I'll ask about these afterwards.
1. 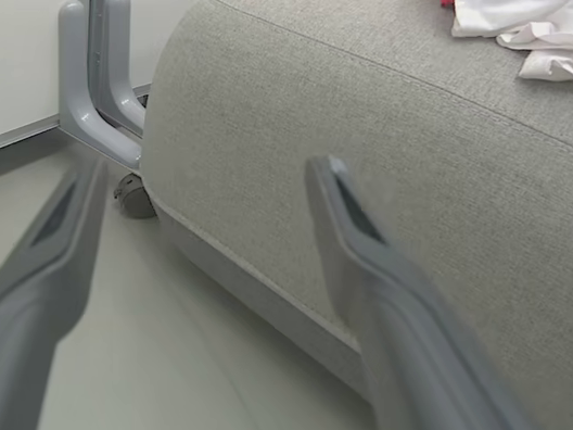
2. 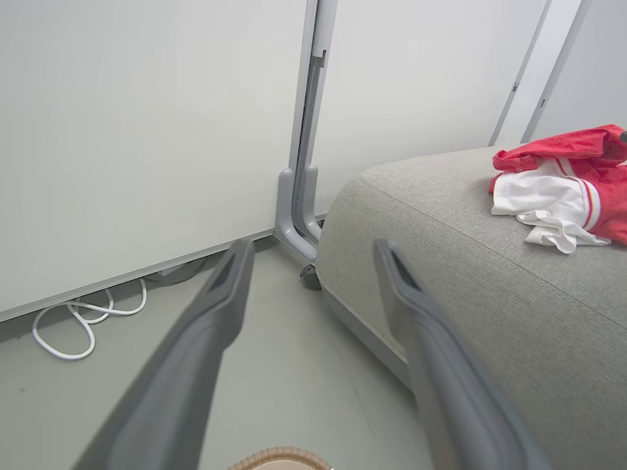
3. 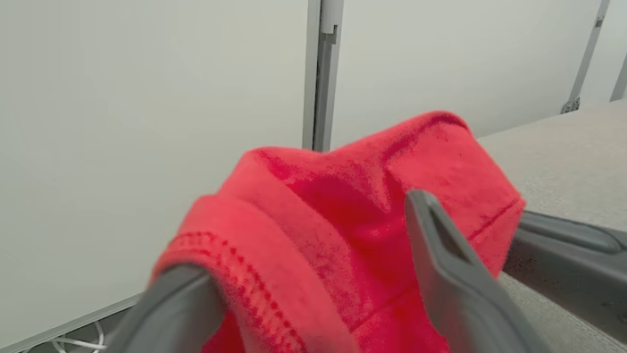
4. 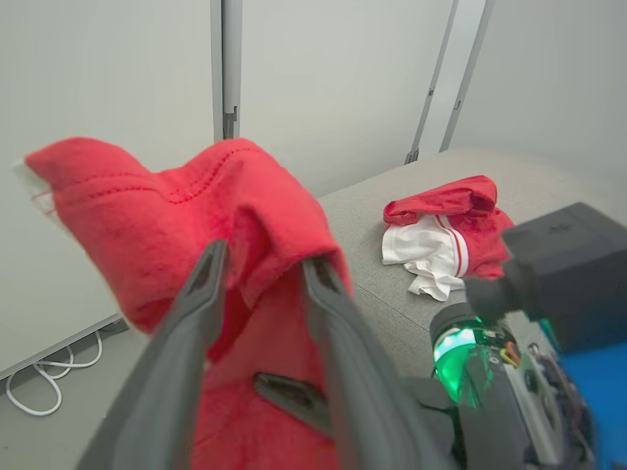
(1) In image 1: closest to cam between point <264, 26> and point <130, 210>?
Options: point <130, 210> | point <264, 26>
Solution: point <264, 26>
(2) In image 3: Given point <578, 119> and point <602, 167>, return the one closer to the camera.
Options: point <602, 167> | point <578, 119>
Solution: point <602, 167>
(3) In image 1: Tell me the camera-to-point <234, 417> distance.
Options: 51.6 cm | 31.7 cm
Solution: 51.6 cm
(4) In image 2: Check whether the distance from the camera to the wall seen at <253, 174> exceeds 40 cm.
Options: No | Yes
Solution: Yes
